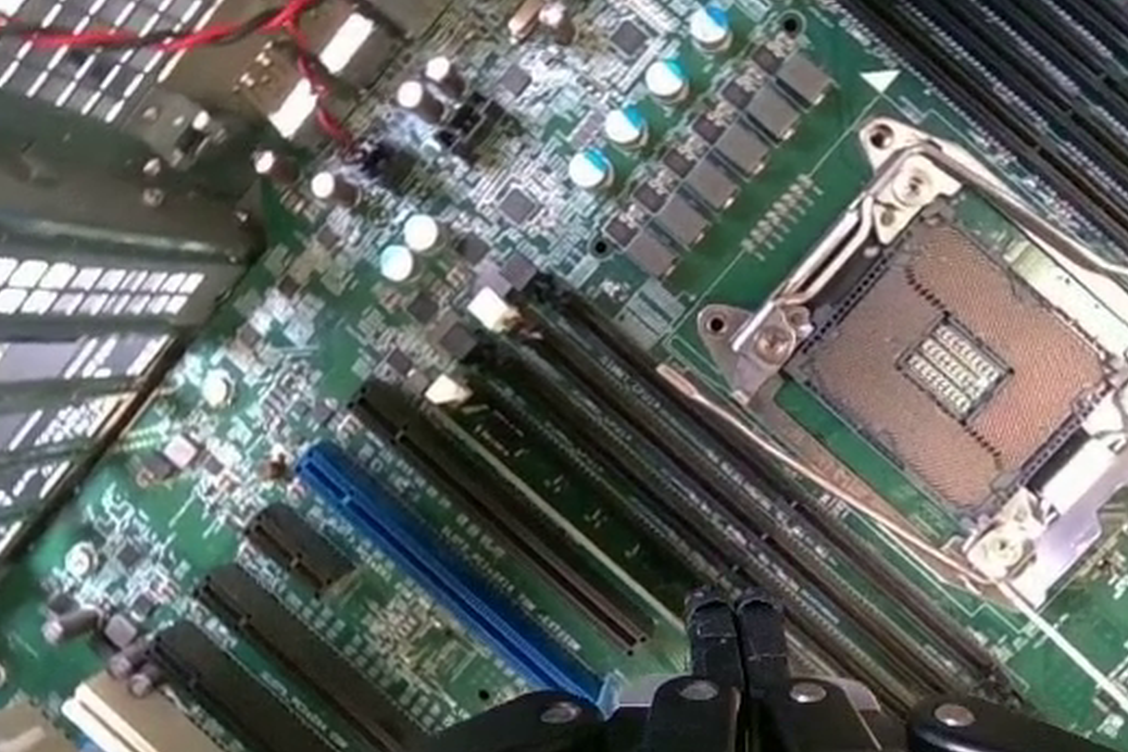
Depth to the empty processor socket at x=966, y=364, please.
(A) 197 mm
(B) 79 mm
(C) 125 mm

A

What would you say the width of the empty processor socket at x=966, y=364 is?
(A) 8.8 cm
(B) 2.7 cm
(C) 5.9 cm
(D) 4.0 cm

C

